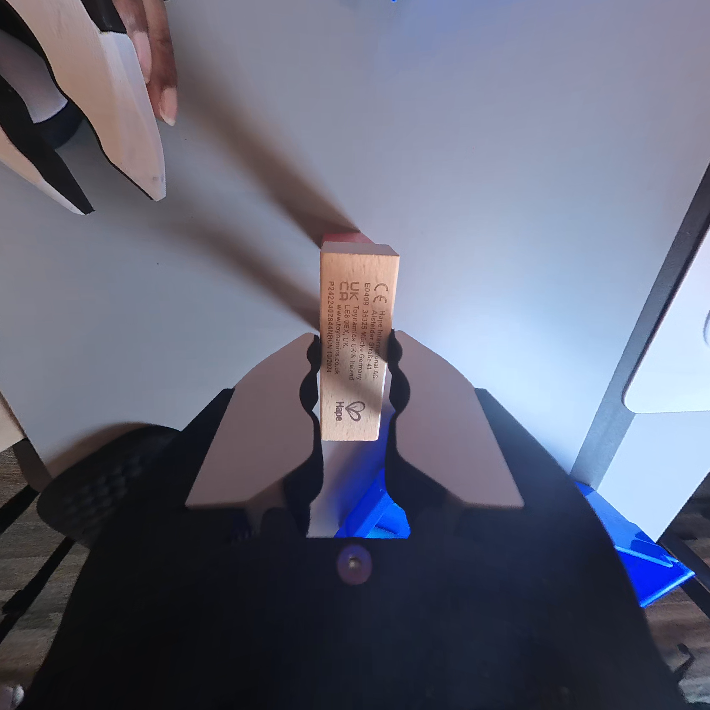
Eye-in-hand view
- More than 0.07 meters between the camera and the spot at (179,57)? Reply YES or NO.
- YES
